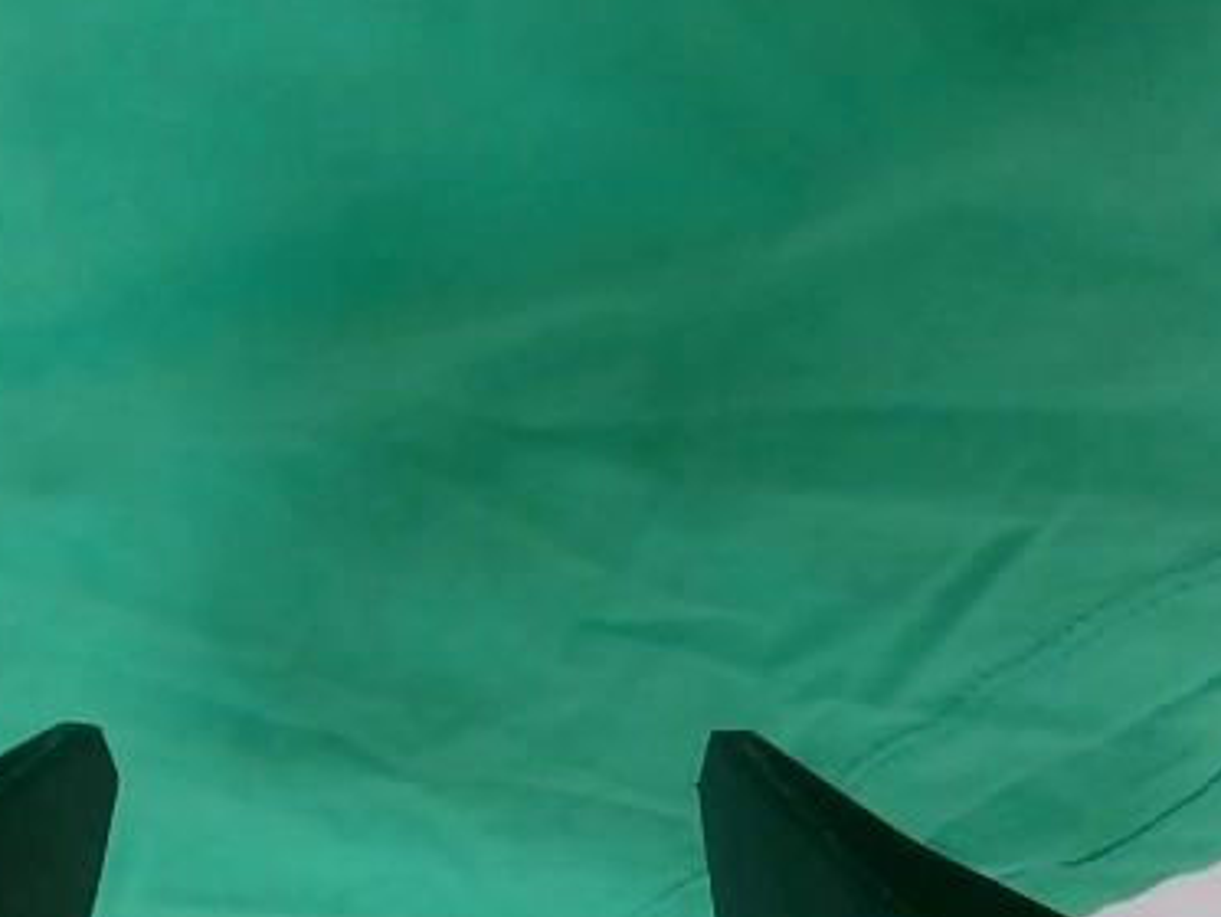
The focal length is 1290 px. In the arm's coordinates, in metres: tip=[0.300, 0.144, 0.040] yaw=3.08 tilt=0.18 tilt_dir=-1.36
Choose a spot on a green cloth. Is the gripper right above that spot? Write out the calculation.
Green cloth: at (417, 322)
Where the gripper would land: (419, 594)
Error right in the image ~ 0.001 m
Error up in the image ~ 0.040 m
Image right, in the arm's axes = (cos(yaw), sin(yaw)) = (cos(3.08), sin(3.08)) = (-0.998, 0.062)
Image up, in the arm's axes = (-sin(yaw), cos(yaw)) = (-0.062, -0.998)
Move = error right * image right + error up * image up = 0.001 * (-0.998, 0.062) + 0.040 * (-0.062, -0.998) = (-0.003, -0.040) m
Goal = tip + move = (0.300, 0.144) + (-0.003, -0.040) = (0.297, 0.104) m
Distance to move = sqrt((-0.003)**2 + (-0.040)**2) = 0.040 m
Lined up (within 0.02 m)? 0.040 >= 0.02, so no
